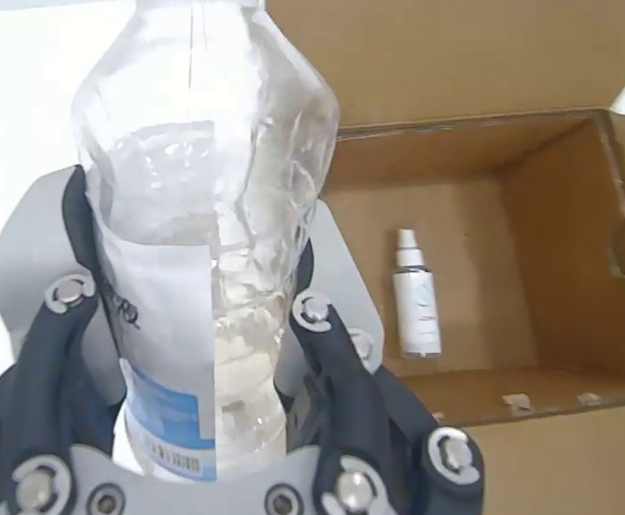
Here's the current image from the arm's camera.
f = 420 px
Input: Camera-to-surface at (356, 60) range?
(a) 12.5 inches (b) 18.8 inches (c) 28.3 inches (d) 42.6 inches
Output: a
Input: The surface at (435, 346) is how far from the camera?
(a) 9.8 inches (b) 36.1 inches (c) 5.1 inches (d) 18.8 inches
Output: d
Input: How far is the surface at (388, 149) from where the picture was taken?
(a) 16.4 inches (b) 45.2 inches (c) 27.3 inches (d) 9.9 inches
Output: a
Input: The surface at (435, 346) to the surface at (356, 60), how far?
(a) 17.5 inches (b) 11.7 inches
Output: b
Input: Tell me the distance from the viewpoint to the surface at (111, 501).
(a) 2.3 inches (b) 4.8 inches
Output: a
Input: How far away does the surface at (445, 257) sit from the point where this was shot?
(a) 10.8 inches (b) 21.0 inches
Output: b
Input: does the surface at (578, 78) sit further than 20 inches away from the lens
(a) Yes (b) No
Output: b
